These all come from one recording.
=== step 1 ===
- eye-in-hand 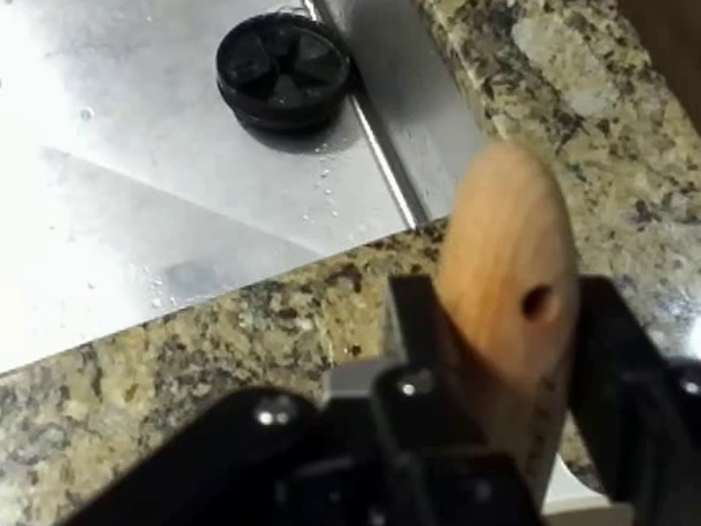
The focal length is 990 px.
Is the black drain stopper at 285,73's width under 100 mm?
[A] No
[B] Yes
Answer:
B
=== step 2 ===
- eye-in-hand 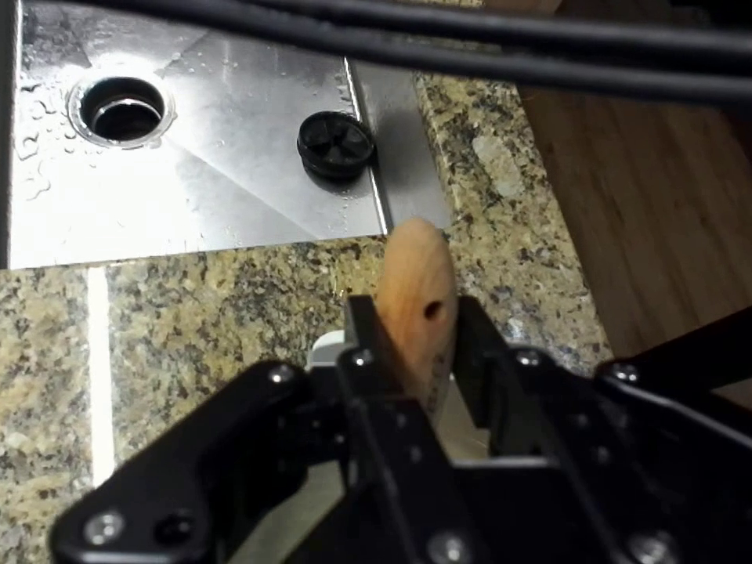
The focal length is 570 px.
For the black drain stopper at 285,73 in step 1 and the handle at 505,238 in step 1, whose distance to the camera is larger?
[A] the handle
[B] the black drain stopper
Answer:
B
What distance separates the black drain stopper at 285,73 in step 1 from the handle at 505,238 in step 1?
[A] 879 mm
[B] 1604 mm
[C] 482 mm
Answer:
C
